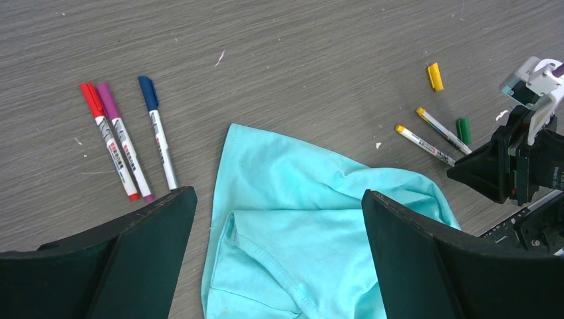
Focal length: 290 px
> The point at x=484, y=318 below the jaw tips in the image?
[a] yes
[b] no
a
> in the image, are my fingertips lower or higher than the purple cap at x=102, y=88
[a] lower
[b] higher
a
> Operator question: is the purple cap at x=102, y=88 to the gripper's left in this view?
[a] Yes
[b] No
a
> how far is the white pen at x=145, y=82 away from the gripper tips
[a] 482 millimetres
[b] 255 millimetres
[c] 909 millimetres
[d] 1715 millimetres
b
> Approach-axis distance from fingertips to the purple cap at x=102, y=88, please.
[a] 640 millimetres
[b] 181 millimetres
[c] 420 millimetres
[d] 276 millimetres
b
